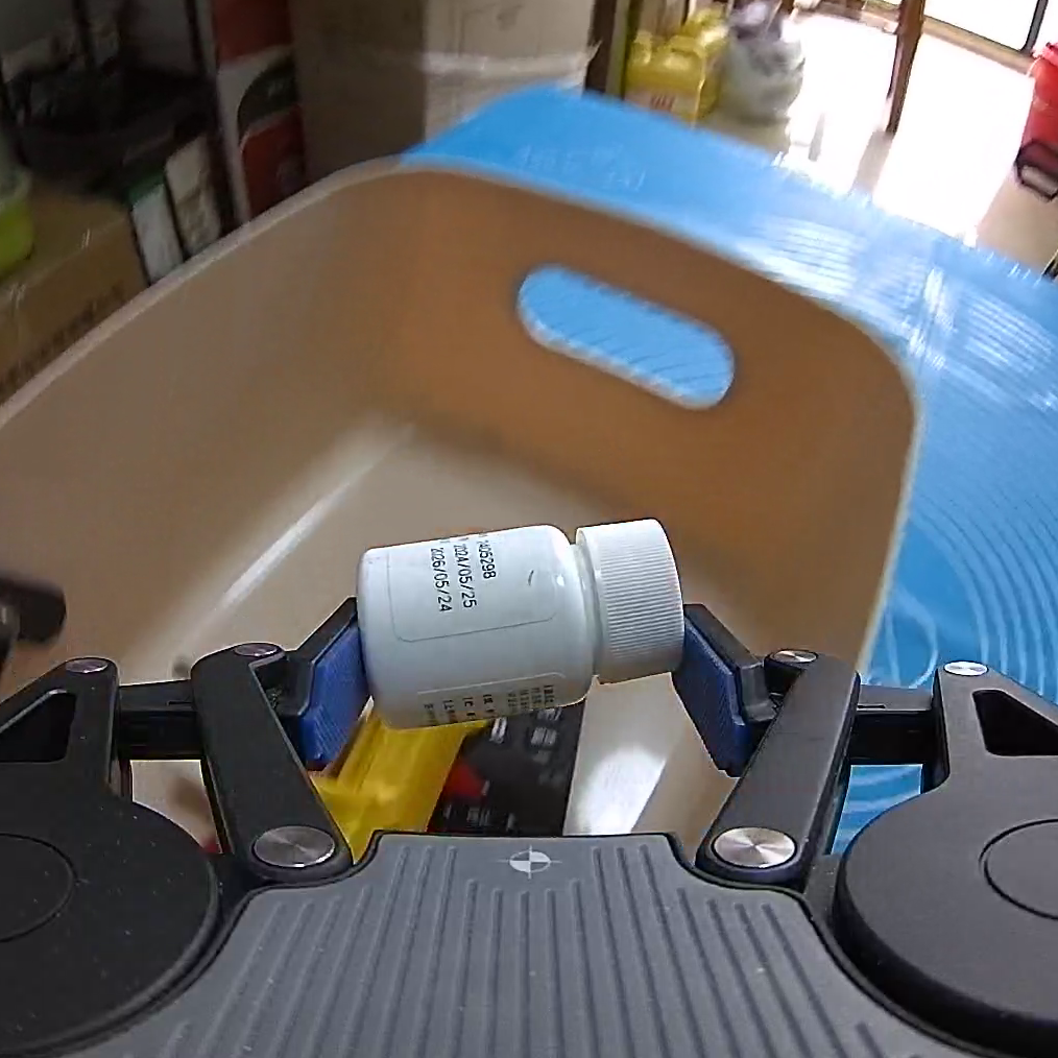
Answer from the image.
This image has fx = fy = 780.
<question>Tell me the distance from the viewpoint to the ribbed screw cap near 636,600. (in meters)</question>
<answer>0.119 meters</answer>
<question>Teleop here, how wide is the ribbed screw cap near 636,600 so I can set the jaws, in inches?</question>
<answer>0.5 inches</answer>
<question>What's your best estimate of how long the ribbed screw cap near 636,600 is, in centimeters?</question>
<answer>2.5 centimeters</answer>
